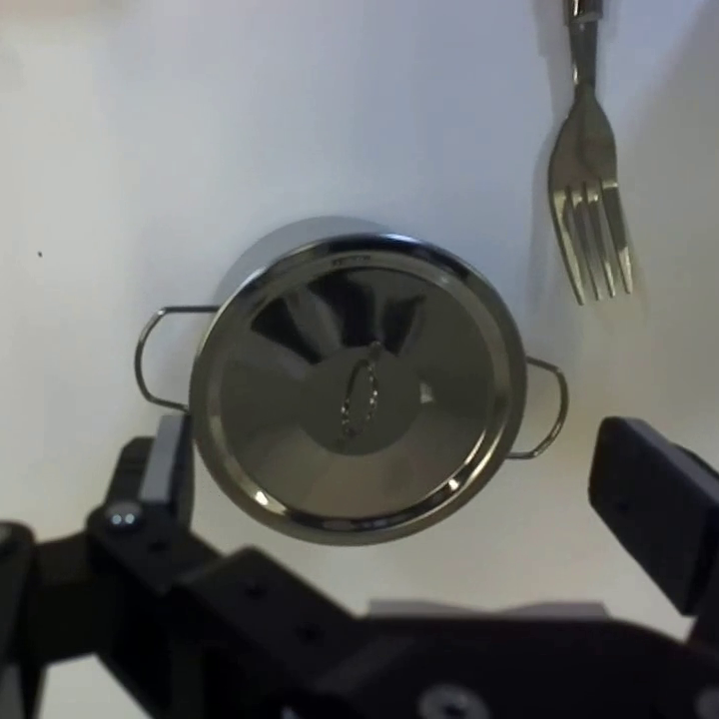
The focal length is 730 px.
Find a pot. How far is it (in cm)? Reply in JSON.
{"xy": [356, 405], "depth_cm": 22.1}
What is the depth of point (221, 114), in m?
0.251
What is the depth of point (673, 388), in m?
0.289
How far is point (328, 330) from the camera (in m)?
0.211
